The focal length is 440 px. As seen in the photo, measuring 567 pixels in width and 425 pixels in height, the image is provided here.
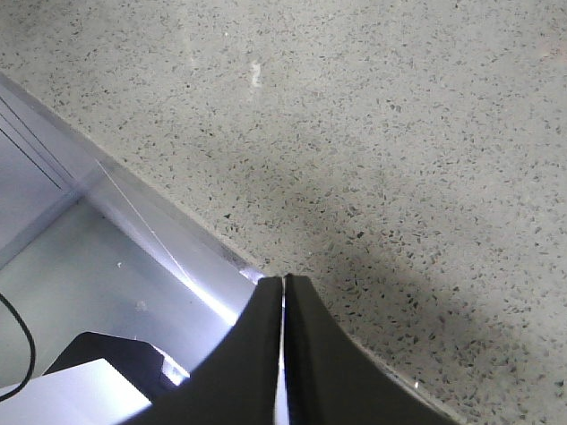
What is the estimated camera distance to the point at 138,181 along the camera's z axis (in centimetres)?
23.8

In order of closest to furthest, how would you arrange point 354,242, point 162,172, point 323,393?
point 323,393 → point 354,242 → point 162,172

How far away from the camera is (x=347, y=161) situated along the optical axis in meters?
0.232

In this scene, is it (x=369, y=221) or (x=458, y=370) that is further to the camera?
(x=369, y=221)

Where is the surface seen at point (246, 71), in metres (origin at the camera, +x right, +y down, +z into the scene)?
(-0.022, -0.085, 0.264)

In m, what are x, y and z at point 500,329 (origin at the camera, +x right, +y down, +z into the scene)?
(0.092, 0.050, 0.190)

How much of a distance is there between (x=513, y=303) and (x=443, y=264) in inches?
1.27

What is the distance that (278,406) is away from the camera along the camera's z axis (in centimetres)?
13.5

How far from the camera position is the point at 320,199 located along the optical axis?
222mm

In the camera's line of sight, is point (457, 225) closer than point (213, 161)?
Yes

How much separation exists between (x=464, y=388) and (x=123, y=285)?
986mm

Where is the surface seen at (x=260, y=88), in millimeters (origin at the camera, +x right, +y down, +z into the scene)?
(-14, -73, 258)

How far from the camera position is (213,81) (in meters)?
0.261

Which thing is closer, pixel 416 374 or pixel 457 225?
pixel 416 374

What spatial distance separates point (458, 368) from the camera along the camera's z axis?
184 millimetres

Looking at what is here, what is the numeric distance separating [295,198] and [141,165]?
0.279 ft

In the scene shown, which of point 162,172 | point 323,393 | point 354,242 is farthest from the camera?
point 162,172

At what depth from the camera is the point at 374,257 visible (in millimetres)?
207

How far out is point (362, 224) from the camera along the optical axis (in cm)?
21.5

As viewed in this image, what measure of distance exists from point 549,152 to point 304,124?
5.02 inches

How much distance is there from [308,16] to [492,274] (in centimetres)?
19.1

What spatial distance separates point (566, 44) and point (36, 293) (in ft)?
3.721

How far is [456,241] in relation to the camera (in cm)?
20.9
